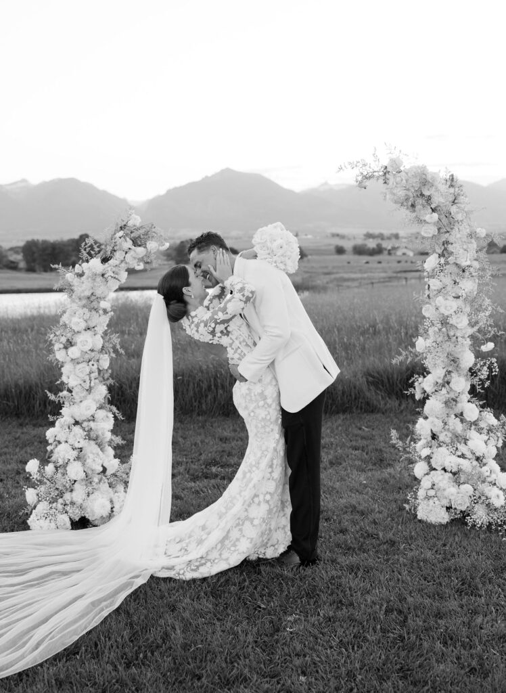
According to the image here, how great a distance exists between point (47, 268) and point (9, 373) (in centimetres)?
2420

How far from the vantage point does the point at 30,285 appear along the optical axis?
31.3m

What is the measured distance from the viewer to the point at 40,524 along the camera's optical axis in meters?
5.84

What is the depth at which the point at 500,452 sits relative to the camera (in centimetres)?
796

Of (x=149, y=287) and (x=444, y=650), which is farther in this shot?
(x=149, y=287)

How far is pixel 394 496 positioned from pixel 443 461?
910 millimetres

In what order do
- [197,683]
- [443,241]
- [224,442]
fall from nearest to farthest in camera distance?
[197,683]
[443,241]
[224,442]

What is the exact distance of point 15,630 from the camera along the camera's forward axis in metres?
4.03

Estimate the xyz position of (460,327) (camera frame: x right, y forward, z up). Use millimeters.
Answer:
(1972, 5676, 183)

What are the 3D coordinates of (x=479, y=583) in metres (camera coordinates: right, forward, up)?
(1.75, 4.61, -1.83)

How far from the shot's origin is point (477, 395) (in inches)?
419

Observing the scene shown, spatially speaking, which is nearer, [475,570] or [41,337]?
[475,570]

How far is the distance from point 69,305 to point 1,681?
11.3 ft

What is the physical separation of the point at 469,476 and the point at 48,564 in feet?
13.1

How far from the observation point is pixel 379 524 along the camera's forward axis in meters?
5.86

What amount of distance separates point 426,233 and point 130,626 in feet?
13.6

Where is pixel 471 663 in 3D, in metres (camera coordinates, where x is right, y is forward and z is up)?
(1.36, 3.70, -1.96)

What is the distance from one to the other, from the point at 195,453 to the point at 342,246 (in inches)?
1583

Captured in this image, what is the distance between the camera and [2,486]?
23.5 ft

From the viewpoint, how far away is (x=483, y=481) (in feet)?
19.2

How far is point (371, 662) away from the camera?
12.2 ft

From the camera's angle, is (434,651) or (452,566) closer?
(434,651)

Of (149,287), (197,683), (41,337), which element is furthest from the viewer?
(149,287)
